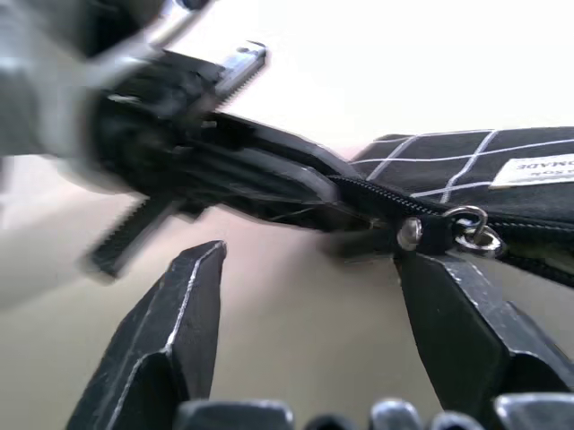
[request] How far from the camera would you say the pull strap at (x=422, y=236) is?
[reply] approx. 3.6 in
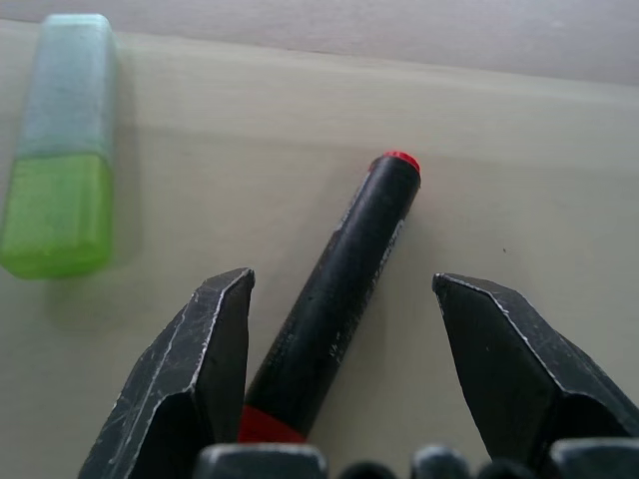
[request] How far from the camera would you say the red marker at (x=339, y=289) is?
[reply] approx. 4.4 in
